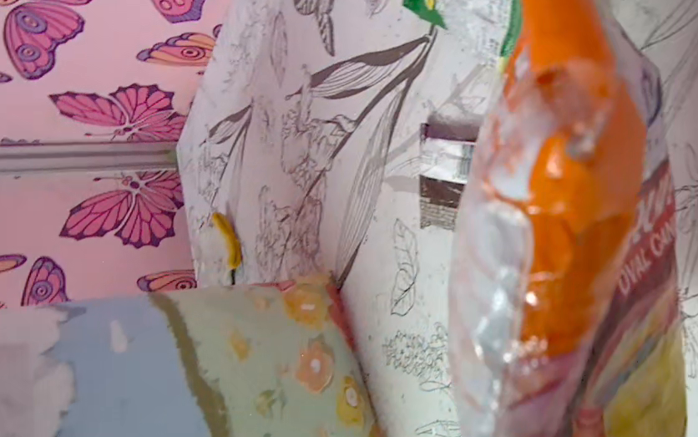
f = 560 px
Query: I need to know which is nearer the camera, the spot at (537, 428) or the spot at (435, 147).
[A] the spot at (435, 147) [B] the spot at (537, 428)
Result: B
Query: Tell me the depth offset from the spot at (153, 403) to the spot at (365, 215).
[A] 13 in [B] 3 in [C] 5 in [D] 8 in
Result: B
Query: Which has the lower depth value, the spot at (239, 333) or the spot at (274, 4)?
[A] the spot at (274, 4) [B] the spot at (239, 333)
Result: B
Query: Quick sanity check: the spot at (220, 311) more than 20 in out from the camera?
[A] No [B] Yes
Result: A
Query: I'm wondering how far the spot at (435, 147) is from the spot at (239, 333).
[A] 5 in [B] 7 in
Result: B
